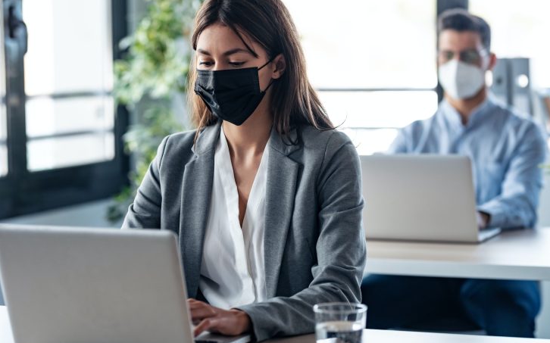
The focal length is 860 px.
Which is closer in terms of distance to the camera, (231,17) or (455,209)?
(231,17)

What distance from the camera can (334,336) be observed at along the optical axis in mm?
1163

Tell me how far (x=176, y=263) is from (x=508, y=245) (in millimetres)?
1425

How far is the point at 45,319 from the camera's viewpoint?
125cm

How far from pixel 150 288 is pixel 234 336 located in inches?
9.2

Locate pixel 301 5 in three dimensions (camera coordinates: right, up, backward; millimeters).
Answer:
(140, 889, -4596)

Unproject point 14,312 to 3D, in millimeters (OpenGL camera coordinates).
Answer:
(-391, -211, -1276)

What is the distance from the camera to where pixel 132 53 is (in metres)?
4.35

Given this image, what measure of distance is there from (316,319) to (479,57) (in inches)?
83.2

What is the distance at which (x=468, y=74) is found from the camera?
122 inches

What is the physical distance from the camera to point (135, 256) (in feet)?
3.78

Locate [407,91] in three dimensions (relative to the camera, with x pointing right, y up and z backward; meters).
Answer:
(0.69, 0.42, -4.50)

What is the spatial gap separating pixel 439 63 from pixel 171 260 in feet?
7.29

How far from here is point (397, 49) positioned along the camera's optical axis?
14.7 feet

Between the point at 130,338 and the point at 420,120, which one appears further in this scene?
the point at 420,120

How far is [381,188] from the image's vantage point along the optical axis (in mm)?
2378

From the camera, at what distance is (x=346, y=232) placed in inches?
62.5

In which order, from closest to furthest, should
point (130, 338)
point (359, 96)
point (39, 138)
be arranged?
point (130, 338) < point (39, 138) < point (359, 96)

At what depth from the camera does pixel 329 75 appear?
4654 millimetres

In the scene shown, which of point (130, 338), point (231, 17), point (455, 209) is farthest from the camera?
point (455, 209)

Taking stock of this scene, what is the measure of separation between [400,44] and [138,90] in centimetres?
138

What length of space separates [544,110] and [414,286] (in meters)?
1.77

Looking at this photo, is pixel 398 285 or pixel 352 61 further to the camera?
pixel 352 61
